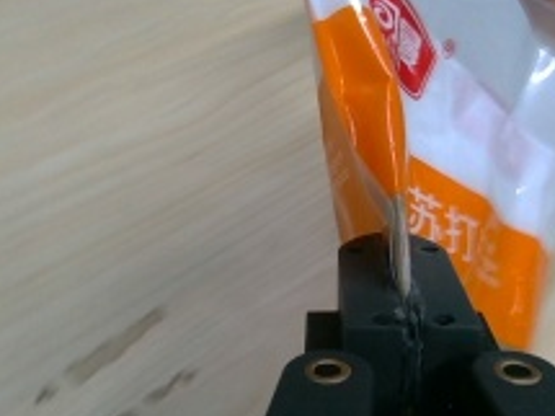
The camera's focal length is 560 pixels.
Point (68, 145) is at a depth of 25.5 centimetres.
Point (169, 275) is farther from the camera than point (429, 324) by 14.4 centimetres.
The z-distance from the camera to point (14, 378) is 19.0 centimetres.
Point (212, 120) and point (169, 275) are 8.7 centimetres apart.
